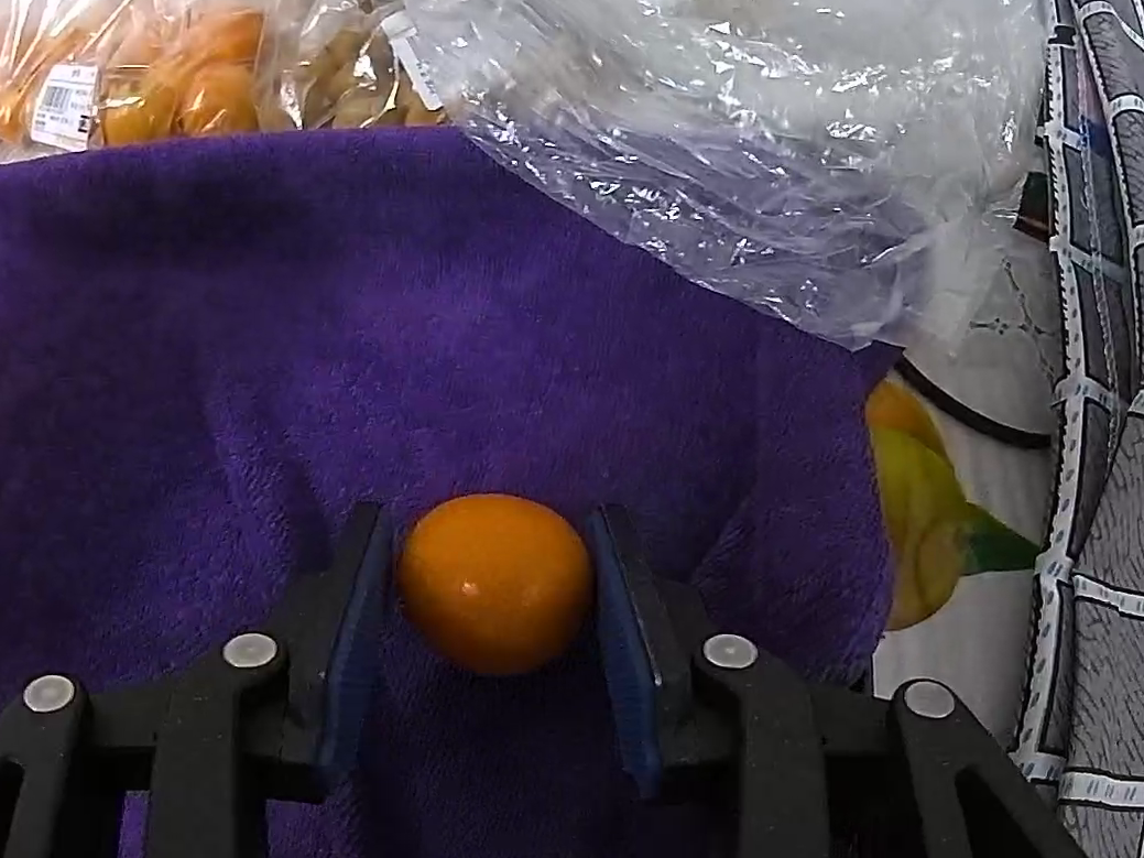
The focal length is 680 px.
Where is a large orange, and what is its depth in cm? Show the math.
Location: (490, 576)
Edge pixels: (408, 538), (580, 625)
Size in pixels = sqrt((580 - 408)^2 + (625 - 538)^2) = 193 px
True size ≈ 3.1 cm
Distance = focal length * true size / size in pixels = 680 * 3.1 / 193 = 10.9 cm
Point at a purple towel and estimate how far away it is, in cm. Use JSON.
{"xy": [203, 348], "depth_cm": 17.2}
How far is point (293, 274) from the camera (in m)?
0.182
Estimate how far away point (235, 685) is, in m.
0.067
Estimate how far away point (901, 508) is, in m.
0.132
